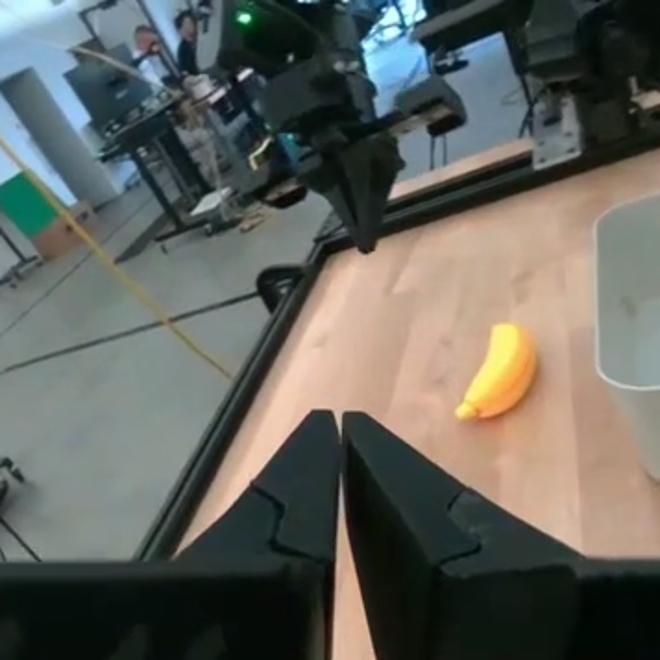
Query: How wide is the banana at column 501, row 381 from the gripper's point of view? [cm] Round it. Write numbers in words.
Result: three centimetres
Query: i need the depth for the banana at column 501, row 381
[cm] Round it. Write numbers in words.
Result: forty-one centimetres
